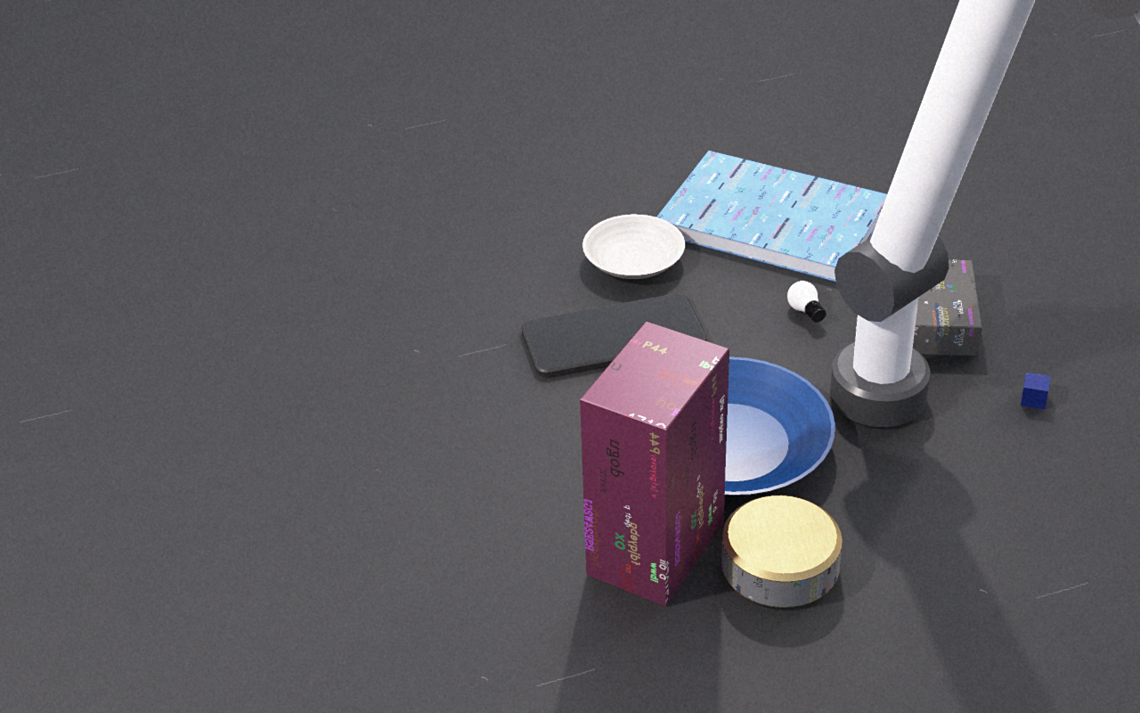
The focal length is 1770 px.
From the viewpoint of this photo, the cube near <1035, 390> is 1.40 m away.
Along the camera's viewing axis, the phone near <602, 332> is 1.49 m out.
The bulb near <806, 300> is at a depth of 1.49 m.
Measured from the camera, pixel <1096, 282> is 1.53 m away.
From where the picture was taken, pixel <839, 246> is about 1.56 m away.
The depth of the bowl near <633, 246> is 1.59 m.
